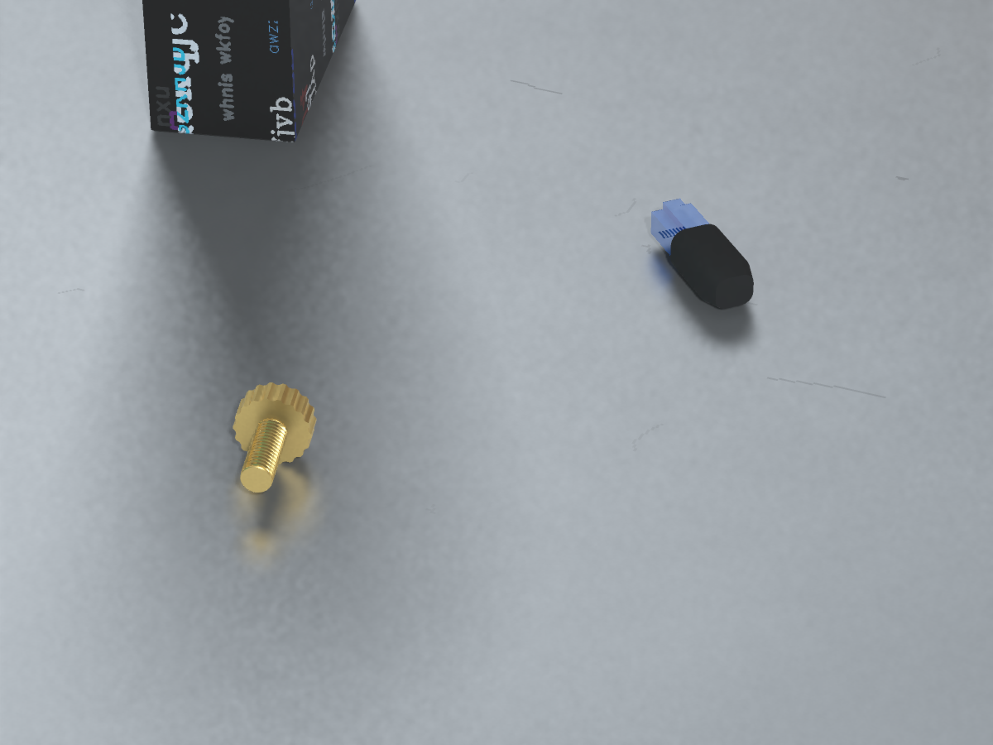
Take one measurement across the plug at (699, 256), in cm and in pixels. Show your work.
Real size ≈ 1.5 cm
Edge pixels: (680, 273), (724, 235)
Size in pixels = √((724 − 680)² + (273 − 235)²) = 58 px
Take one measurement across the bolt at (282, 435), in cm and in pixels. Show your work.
Real size ≈ 1.9 cm
Edge pixels: (237, 441), (313, 431)
Size in pixels = √((313 − 237)² + (441 − 431)²) = 77 px
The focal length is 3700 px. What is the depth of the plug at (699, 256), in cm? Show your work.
Depth = focal length × real size / size in pixels = 3700 × 1.5 / 58 = 95.7 cm
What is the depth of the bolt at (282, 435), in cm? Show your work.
Depth = focal length × real size / size in pixels = 3700 × 1.9 / 77 = 91.3 cm
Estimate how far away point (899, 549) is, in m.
0.868
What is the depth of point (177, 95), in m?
1.026
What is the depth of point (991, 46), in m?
1.072
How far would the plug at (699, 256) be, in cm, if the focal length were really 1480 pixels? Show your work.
Depth = focal length × real size / size in pixels = 1480 × 1.5 / 58 = 38.3 cm
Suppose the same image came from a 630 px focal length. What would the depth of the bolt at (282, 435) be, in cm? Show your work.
Depth = focal length × real size / size in pixels = 630 × 1.9 / 77 = 15.5 cm
